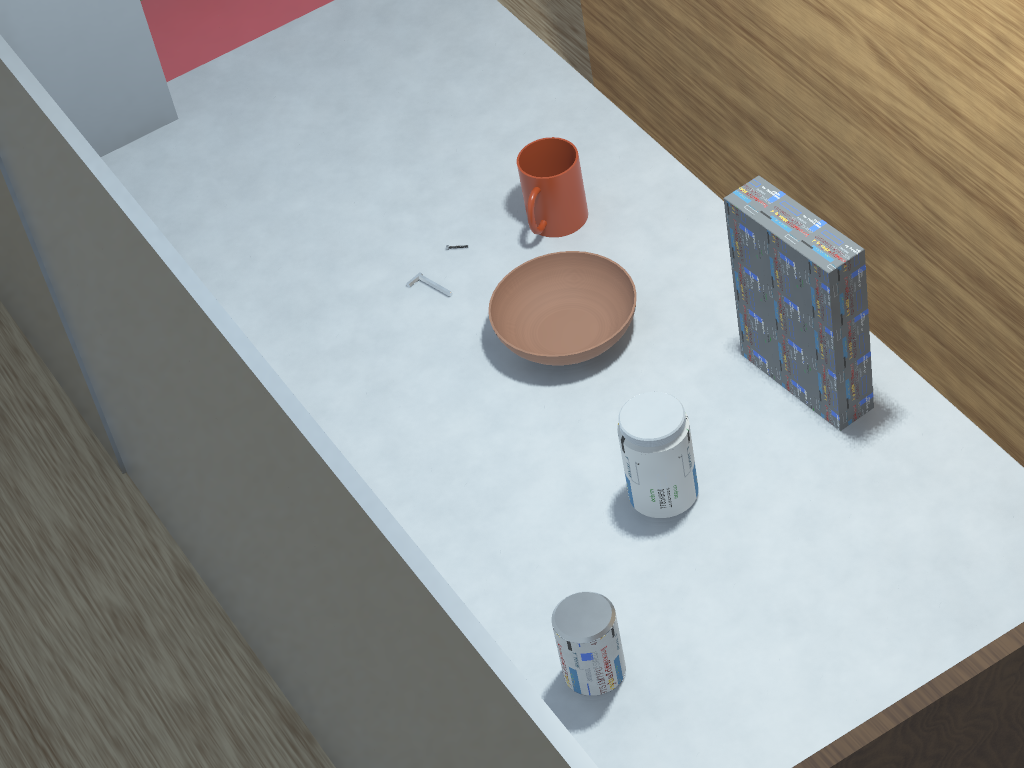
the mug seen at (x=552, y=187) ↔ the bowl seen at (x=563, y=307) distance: 0.17 metres
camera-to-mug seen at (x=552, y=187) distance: 3.26 metres
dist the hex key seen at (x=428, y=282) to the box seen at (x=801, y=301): 0.61 metres
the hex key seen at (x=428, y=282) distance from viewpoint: 3.29 metres
